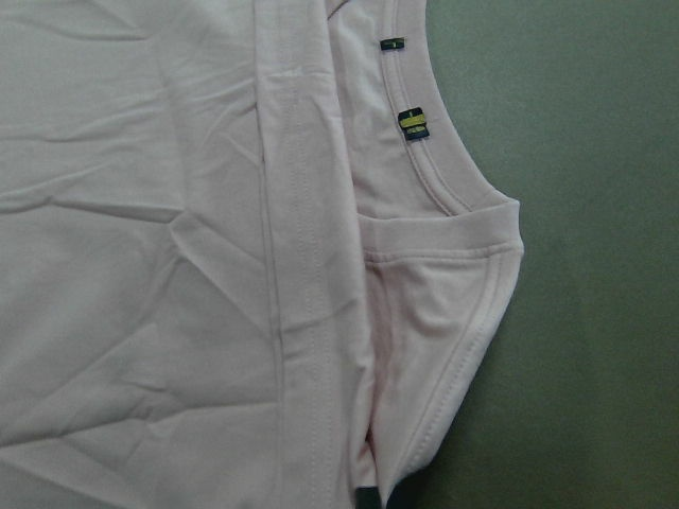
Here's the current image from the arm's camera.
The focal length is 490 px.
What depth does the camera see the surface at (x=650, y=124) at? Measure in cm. 22.7 cm.
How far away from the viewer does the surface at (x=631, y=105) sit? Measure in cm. 23.1 cm.
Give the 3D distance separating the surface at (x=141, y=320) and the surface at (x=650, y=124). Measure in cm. 25.0 cm.
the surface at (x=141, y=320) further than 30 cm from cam No.
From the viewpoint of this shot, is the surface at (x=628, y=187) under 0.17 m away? No.
